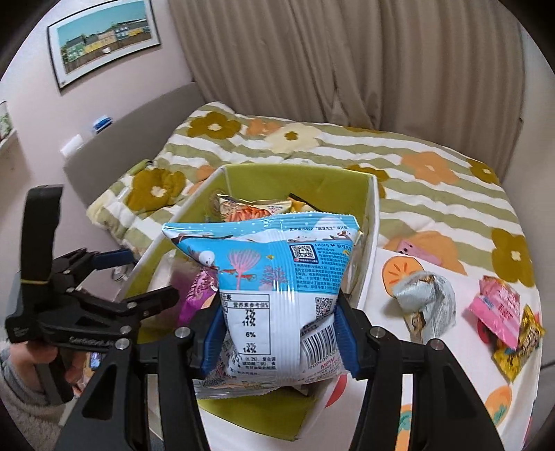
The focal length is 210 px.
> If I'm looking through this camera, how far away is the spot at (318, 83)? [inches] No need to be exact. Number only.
38
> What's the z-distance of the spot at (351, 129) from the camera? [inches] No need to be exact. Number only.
38
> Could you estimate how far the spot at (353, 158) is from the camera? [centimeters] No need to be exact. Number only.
83
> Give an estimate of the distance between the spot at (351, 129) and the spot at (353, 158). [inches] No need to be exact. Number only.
11
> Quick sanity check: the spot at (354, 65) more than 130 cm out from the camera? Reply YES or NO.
NO
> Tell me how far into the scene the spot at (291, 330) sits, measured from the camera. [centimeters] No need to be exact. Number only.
9
